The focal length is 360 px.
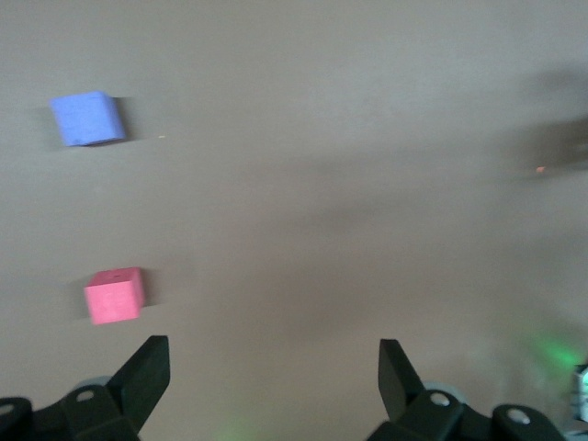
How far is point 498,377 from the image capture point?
822 mm

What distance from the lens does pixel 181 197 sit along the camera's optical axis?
556mm

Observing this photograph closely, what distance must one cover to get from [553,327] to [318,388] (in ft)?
1.927

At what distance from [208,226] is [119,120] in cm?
20.0

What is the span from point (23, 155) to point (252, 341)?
453 mm

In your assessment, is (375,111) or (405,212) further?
(405,212)

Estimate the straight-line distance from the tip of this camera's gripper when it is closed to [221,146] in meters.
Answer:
0.444

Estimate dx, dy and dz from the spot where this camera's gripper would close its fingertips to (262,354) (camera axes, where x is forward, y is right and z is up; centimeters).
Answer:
(48.5, -5.3, -17.5)

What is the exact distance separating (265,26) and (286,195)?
0.260 metres

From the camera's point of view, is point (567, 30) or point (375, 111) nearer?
point (375, 111)

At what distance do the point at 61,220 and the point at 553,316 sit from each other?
3.353ft

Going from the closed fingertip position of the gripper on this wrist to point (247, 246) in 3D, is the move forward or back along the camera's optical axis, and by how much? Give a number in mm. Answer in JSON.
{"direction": "forward", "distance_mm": 435}

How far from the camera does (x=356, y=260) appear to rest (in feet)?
2.160

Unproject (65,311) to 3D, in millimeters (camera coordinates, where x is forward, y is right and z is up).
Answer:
(547, -359, -136)

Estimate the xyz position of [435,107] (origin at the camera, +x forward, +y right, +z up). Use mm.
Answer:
(635, 249, 209)

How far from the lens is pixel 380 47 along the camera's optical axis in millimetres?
586

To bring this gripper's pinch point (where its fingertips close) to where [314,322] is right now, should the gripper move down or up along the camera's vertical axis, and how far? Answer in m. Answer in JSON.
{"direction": "down", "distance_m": 0.121}

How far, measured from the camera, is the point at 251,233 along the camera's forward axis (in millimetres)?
596

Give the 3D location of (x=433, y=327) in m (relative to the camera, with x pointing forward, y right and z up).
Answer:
(0.739, 0.284, -0.215)

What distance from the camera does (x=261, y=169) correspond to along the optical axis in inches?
22.75

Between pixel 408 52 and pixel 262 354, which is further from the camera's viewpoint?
pixel 262 354

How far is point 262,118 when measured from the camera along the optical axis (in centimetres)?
56.1

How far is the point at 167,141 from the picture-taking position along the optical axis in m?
0.533

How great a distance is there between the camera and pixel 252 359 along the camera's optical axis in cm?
64.6

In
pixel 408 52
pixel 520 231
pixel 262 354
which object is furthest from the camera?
pixel 520 231

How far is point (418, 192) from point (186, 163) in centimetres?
41.4

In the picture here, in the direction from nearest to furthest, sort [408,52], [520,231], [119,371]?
[119,371], [408,52], [520,231]
